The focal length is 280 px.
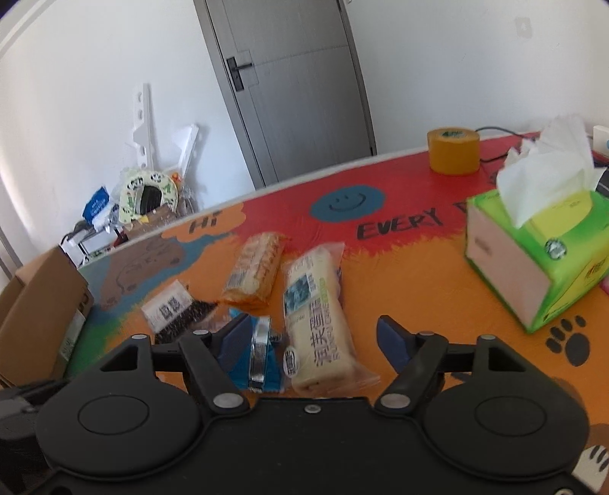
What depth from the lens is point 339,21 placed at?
1.314 meters

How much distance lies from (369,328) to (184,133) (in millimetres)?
1709

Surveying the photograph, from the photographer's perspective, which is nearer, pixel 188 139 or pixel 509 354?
pixel 509 354

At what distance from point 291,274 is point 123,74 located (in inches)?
74.74

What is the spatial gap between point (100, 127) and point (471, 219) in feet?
6.810

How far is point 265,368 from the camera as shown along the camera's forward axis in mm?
163

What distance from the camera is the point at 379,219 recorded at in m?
0.297

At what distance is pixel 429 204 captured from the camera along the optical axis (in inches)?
11.77

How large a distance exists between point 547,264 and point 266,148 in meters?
1.764

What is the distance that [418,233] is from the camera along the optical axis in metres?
0.261

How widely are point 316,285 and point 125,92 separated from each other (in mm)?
1906

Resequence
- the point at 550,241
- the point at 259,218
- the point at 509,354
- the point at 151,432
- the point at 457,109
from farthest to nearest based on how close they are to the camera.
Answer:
the point at 457,109, the point at 259,218, the point at 550,241, the point at 509,354, the point at 151,432

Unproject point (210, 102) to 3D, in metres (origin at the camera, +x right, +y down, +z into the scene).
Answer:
(-0.614, -0.893, 1.473)

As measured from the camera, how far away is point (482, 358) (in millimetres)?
70

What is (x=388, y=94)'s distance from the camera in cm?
129.2

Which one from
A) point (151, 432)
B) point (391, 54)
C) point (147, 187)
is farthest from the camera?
point (147, 187)

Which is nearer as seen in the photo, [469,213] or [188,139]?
[469,213]

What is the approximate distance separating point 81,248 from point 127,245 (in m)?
1.925

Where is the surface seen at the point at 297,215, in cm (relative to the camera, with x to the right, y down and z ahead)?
(-1.8, -4.4, 34.9)

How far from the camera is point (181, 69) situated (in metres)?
1.313

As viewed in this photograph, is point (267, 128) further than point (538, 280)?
Yes

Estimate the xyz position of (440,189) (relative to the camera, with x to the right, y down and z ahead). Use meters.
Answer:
(0.156, -0.075, 0.318)

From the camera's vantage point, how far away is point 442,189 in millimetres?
317
